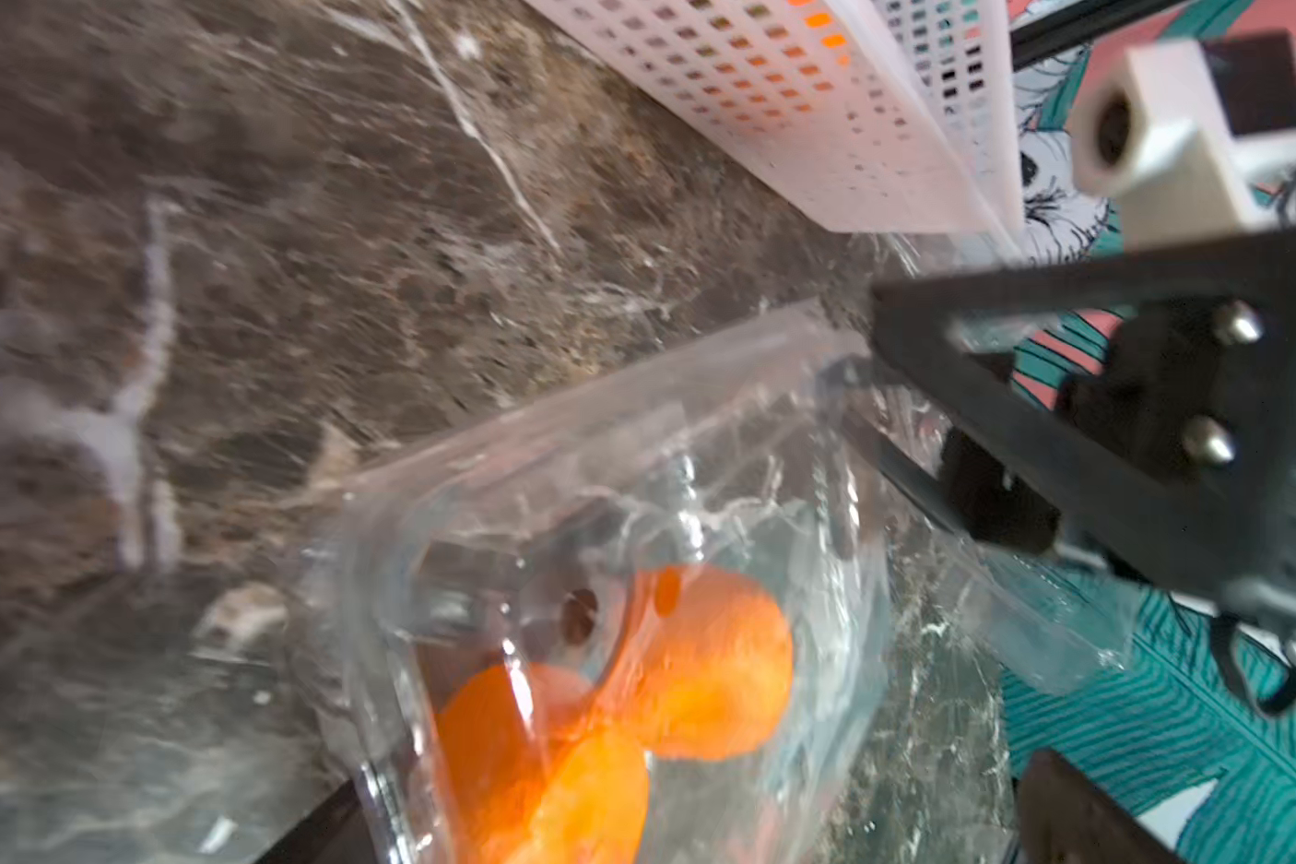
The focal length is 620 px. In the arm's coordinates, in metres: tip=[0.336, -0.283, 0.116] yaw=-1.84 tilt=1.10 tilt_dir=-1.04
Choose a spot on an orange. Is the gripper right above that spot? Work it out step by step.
Orange: pixel (519, 846)
Spot straight below the gripper: (388, 710)
Offset right in the picture: about 0.004 m
Offset up in the picture: about -0.020 m
Picture right, in the arm's axes = (cos(yaw), sin(yaw)) = (cos(-1.84), sin(-1.84)) = (-0.266, -0.964)
Picture up, in the arm's axes = (-sin(yaw), cos(yaw)) = (0.964, -0.266)
Move = offset right * picture right + offset up * picture up = 0.004 * (-0.266, -0.964) + (-0.020) * (0.964, -0.266) = (-0.020, 0.001) m
New position = tip + move = (0.336, -0.283) + (-0.020, 0.001) = (0.316, -0.282) m
Length of the move = sqrt((-0.020)^2 + 0.001^2) = 0.02002 m
Lined up (within 0.02 m)? 0.02002 >= 0.02, so no
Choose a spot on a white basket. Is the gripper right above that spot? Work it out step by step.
White basket: pixel (820, 50)
Spot straight below the gripper: (388, 710)
Offset right in the picture: about 0.070 m
Offset up in the picture: about 0.180 m
Picture right, in the arm's axes = (cos(yaw), sin(yaw)) = (cos(-1.84), sin(-1.84)) = (-0.266, -0.964)
Picture up, in the arm's axes = (-sin(yaw), cos(yaw)) = (0.964, -0.266)
Move = offset right * picture right + offset up * picture up = 0.070 * (-0.266, -0.964) + 0.180 * (0.964, -0.266) = (0.155, -0.115) m
New position = tip + move = (0.336, -0.283) + (0.155, -0.115) = (0.491, -0.398) m
Length of the move = sqrt(0.155^2 + (-0.115)^2) = 0.193 m
Lined up (within 0.02 m)? 0.193 >= 0.02, so no
